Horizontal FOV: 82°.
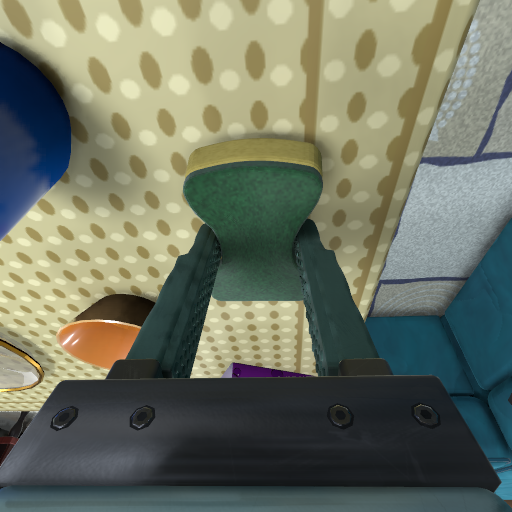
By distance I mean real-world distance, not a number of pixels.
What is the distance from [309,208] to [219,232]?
0.045 meters

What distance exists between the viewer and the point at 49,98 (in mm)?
134

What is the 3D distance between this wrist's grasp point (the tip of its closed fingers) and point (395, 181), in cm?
9.3

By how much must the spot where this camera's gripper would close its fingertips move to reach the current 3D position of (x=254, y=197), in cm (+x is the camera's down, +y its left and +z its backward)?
(-1.4, 0.2, 3.6)

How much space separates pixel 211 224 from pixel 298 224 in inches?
1.63

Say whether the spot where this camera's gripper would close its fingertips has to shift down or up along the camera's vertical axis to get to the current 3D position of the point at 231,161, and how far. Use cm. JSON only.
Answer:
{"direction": "up", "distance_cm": 2.9}

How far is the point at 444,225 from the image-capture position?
76.3 centimetres

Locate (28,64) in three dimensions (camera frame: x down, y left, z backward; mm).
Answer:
(-87, 104, -134)

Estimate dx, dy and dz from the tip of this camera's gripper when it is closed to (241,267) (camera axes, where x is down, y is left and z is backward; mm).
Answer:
(19, 9, 1)

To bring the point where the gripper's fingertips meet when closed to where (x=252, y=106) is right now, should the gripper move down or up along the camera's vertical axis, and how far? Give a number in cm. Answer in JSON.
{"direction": "up", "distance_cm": 6.5}

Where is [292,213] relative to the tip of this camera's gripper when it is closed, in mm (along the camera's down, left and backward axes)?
(-7, -16, 32)

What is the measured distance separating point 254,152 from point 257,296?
0.304 ft

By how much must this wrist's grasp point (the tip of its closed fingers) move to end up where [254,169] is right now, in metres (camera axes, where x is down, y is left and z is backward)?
(-0.023, 0.002, 0.045)

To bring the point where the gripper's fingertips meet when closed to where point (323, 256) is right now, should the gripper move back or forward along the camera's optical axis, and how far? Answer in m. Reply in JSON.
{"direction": "back", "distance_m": 0.044}

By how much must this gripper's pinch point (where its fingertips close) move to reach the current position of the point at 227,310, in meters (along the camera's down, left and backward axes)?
(0.067, 0.030, -0.127)

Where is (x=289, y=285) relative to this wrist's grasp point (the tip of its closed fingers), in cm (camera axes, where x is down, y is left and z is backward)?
(3.0, -1.9, -0.9)

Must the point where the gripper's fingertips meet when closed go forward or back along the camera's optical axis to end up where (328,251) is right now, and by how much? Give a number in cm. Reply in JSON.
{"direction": "back", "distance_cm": 4.1}

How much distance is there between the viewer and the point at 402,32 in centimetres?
12.8

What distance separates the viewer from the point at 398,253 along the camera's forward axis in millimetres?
842

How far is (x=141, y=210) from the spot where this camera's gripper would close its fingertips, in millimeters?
90
